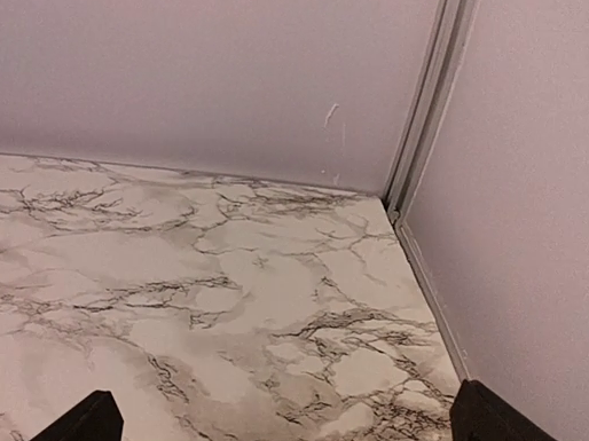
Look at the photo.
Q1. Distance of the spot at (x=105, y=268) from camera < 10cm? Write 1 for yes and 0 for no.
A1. 0

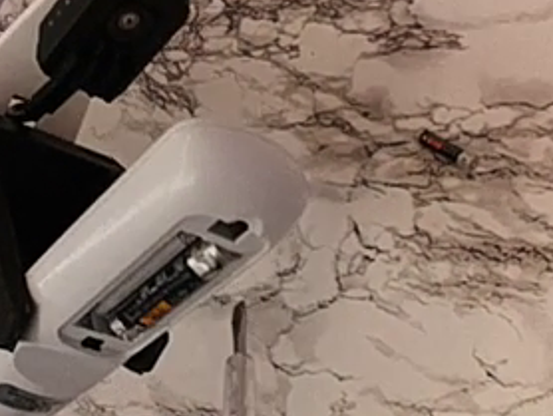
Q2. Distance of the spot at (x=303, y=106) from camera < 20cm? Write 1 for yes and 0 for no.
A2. 0

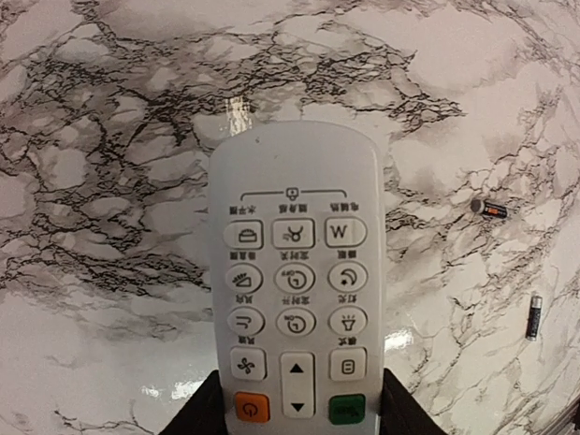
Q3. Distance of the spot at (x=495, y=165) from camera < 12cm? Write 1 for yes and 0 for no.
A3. 0

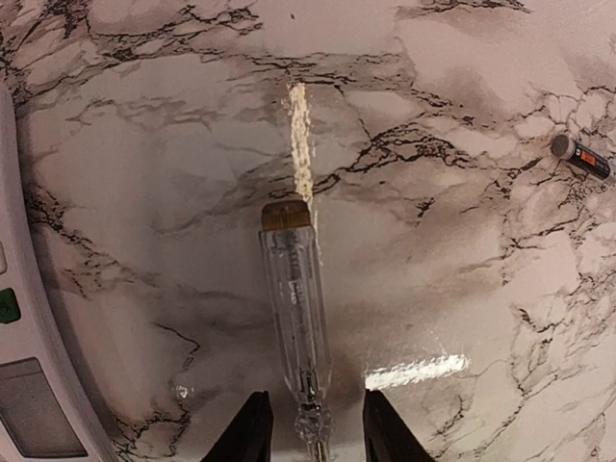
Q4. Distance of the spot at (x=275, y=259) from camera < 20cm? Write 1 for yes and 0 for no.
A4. 1

